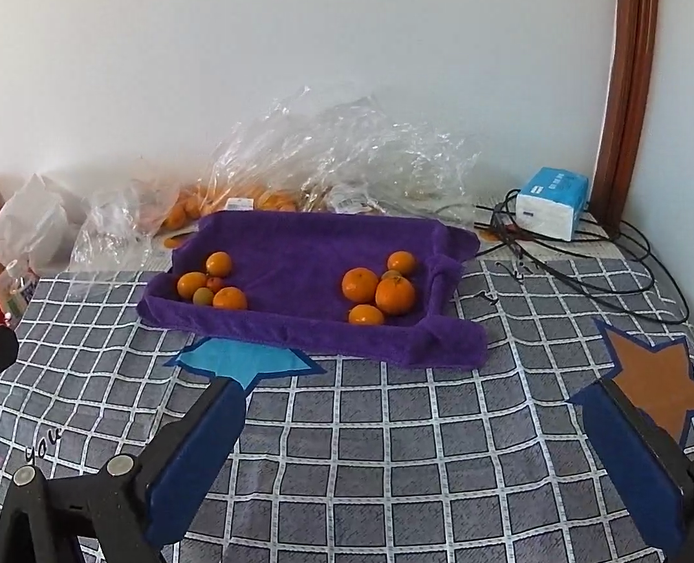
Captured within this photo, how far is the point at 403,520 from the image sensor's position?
0.819 feet

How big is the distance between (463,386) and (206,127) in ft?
1.926

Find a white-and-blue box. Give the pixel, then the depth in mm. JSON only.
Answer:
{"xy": [553, 202], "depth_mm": 489}

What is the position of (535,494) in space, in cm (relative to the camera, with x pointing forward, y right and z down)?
(24.0, 13.2, 16.0)

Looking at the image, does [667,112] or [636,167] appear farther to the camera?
[636,167]

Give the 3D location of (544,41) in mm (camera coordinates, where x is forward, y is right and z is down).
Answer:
(495, 301, -388)

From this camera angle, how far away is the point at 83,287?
0.494 meters

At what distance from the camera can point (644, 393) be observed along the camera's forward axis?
0.948ft

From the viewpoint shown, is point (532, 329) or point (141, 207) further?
point (141, 207)

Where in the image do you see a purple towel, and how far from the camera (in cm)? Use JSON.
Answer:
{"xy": [304, 247], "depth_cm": 53.6}

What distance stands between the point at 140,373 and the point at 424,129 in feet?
1.579

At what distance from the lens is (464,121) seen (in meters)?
0.594

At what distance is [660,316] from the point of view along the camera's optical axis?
36.9 centimetres

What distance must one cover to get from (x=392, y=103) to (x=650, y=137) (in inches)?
17.11

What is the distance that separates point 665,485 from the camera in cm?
5.2

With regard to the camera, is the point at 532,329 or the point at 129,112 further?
the point at 129,112

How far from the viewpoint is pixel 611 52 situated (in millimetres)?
478

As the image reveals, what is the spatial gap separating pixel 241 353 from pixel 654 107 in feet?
2.261

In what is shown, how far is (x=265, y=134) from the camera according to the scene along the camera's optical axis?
1.924 ft
